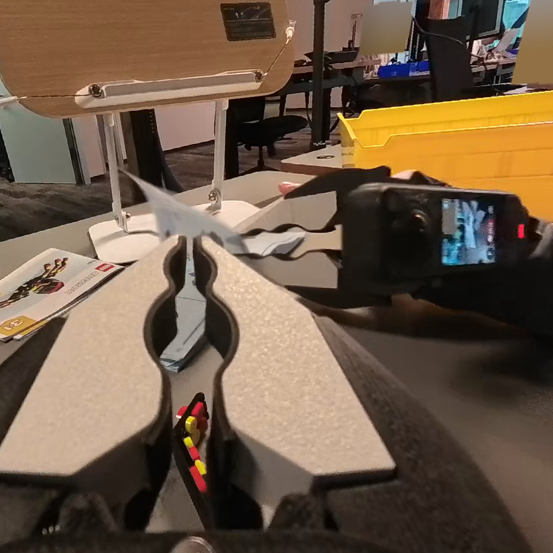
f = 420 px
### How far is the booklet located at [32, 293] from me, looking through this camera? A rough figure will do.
0.34 metres.

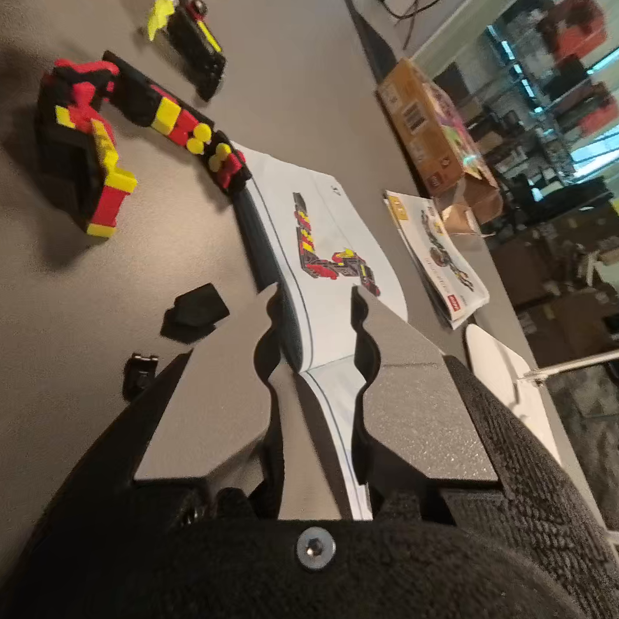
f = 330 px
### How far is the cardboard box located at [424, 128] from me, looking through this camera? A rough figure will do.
0.38 metres.

